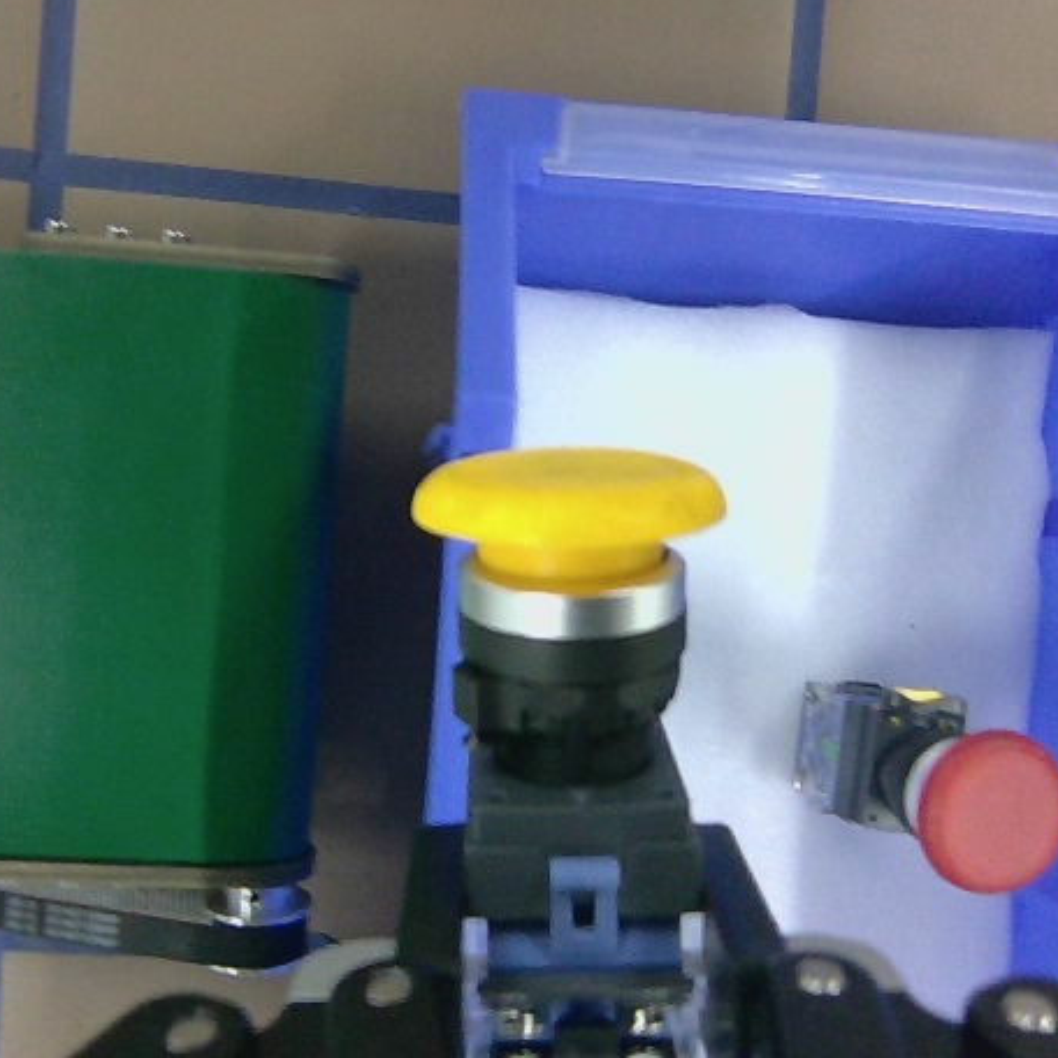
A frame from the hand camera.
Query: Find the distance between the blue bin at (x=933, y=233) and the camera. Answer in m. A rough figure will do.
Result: 0.29 m
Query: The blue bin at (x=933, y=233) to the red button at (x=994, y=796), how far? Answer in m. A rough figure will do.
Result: 0.15 m
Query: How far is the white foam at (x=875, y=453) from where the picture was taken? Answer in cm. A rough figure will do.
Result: 33 cm
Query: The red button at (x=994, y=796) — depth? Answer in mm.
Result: 247 mm
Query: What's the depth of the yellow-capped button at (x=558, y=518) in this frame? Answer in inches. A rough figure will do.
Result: 5 in
